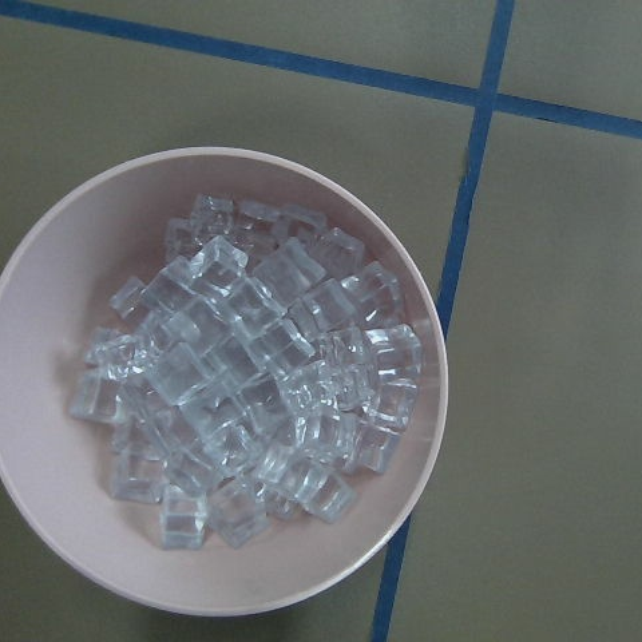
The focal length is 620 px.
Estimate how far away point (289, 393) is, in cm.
30.5
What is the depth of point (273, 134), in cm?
35.4
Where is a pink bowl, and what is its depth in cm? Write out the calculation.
Location: (98, 237)
Edge pixels: (212, 147), (212, 614)
Size in the image = 614 - 147 = 467 px
Actual size ~ 20.0 cm
Depth = focal length * actual size / size in the image = 620 * 20.0 / 467 = 26.6 cm
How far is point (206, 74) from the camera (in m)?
0.353
